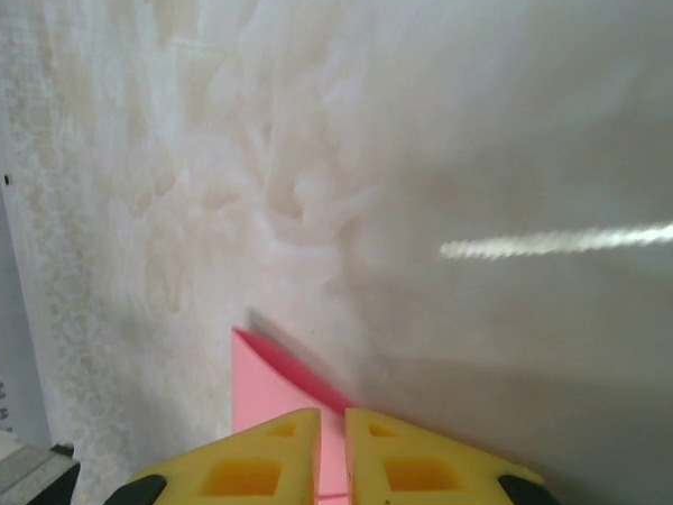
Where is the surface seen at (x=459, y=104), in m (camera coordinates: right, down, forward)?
(0.019, -0.023, 0.070)

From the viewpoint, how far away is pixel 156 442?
0.209m

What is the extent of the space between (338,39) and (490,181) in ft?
0.140

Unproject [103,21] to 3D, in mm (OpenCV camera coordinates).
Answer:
(-95, -94, 179)

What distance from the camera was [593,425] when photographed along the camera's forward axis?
61mm

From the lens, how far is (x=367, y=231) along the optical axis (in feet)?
0.288

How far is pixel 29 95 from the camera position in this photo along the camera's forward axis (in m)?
0.310

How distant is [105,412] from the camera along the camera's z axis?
0.924ft

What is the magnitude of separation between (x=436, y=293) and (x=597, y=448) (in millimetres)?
32

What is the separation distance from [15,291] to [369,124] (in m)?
0.610

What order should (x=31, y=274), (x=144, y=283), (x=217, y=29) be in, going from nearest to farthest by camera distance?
(x=217, y=29) < (x=144, y=283) < (x=31, y=274)

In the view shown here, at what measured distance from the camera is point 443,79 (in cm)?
7.1

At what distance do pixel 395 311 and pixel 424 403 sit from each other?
0.060 ft

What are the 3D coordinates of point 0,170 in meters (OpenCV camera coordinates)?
(-0.375, -0.092, 0.486)

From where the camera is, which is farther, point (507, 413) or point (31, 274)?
point (31, 274)

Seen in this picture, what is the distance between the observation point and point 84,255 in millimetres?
259

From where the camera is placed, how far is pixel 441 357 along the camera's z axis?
0.079 metres

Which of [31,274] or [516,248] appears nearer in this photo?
[516,248]

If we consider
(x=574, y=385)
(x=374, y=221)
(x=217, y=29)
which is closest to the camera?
(x=574, y=385)

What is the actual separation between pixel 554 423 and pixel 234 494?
52 mm

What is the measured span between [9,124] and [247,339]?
1.341 ft

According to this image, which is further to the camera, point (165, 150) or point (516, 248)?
point (165, 150)

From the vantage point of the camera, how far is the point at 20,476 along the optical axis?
148 millimetres
